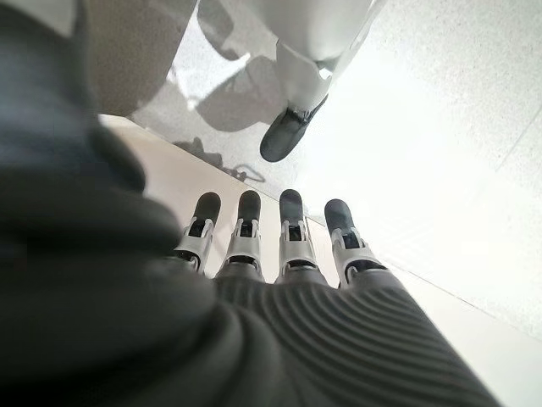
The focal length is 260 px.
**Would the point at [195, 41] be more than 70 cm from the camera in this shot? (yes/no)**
no

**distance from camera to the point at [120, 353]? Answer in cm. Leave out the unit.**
4.6

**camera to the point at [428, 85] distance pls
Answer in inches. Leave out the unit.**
19.3

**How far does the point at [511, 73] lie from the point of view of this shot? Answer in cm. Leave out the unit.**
47.4

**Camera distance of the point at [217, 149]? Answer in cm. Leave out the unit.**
58.9

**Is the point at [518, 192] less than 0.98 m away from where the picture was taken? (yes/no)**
yes

